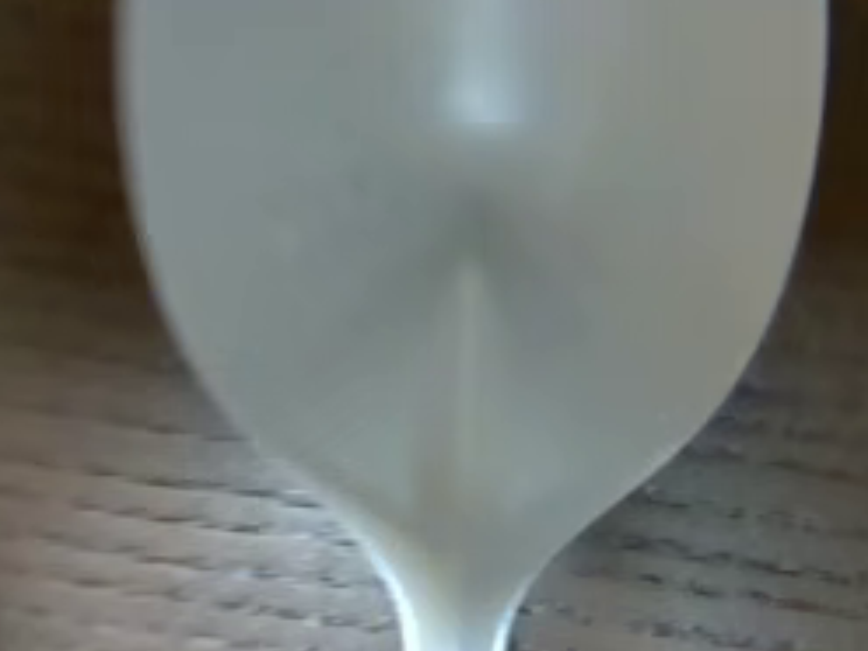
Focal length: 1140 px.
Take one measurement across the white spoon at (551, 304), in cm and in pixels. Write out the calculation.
Physical size ≈ 4.1 cm
Opposite edges: (166, 304), (771, 304)
Size in the image = 771 − 166 = 605 px
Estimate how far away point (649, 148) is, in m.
0.073
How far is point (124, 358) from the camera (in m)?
0.082
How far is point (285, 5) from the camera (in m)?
0.069
